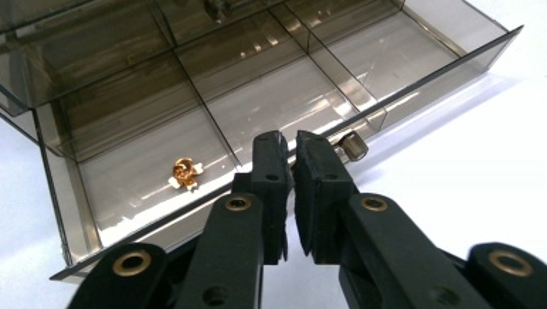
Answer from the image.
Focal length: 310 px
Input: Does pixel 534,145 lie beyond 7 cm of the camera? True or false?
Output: True.
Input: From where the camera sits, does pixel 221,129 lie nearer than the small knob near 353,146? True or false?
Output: False.
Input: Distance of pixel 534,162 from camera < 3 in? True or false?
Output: False.
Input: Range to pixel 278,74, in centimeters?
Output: About 18.5 cm.
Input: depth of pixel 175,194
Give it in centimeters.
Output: About 15.0 cm.
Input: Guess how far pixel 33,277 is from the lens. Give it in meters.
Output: About 0.133 m.
